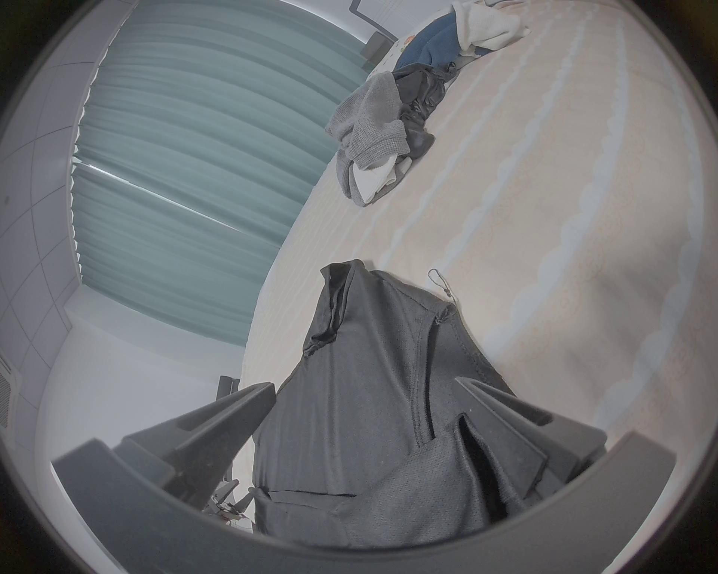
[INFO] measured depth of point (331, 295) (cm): 26.6
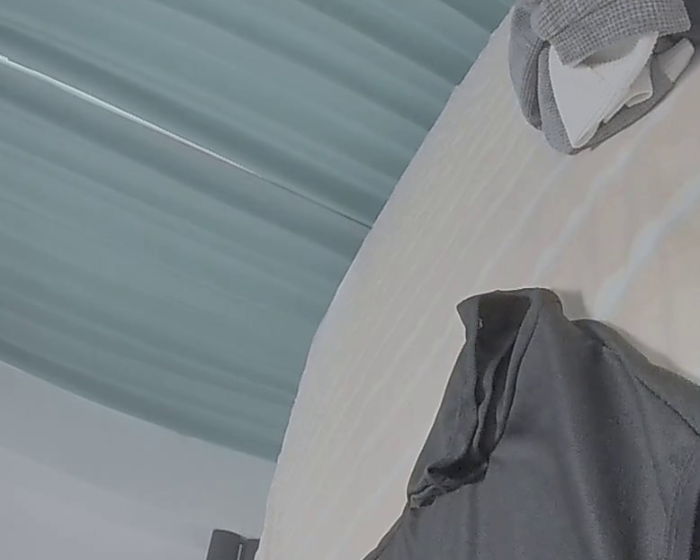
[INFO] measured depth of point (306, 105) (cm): 156.0
